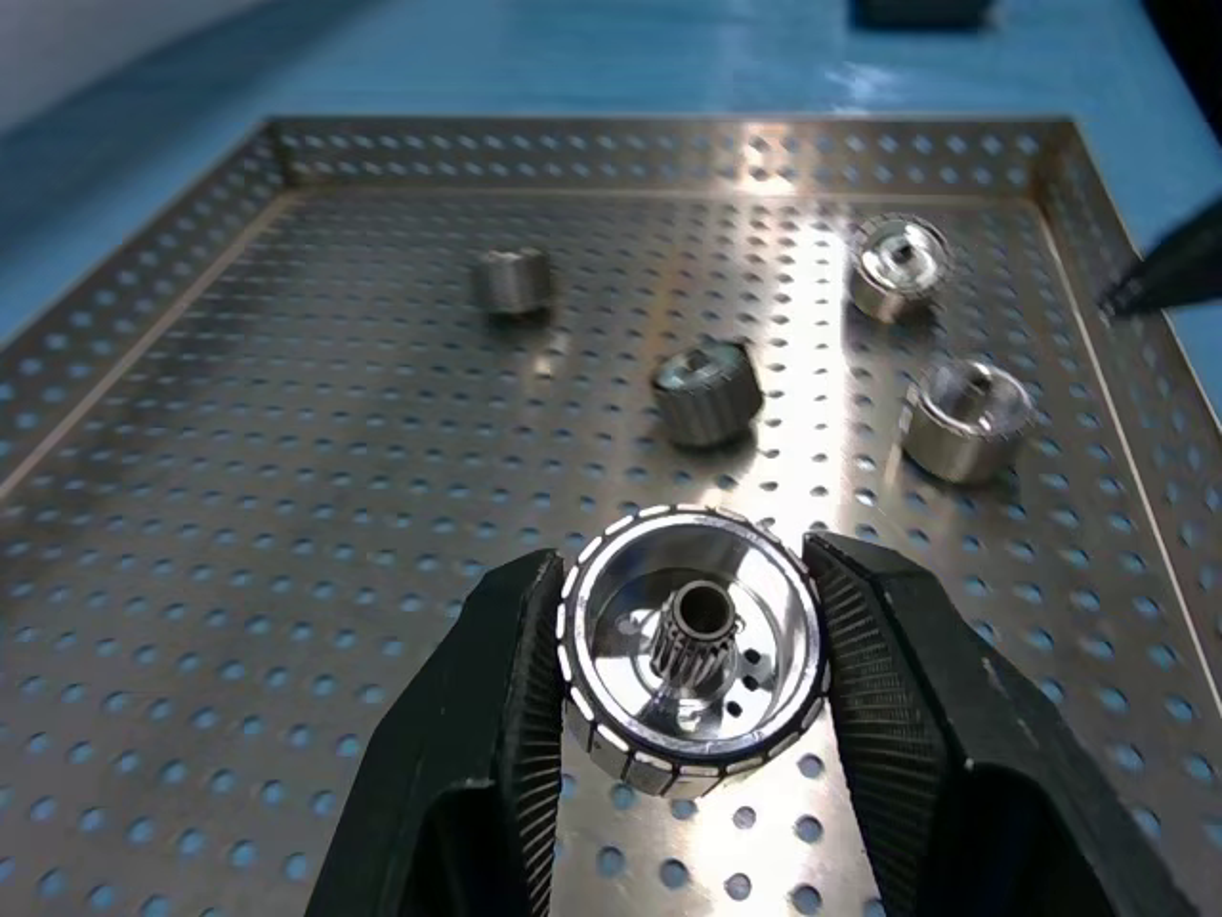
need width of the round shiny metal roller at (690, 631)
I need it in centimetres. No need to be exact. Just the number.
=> 3
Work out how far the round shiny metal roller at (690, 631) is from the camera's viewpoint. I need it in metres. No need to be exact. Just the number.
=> 0.09
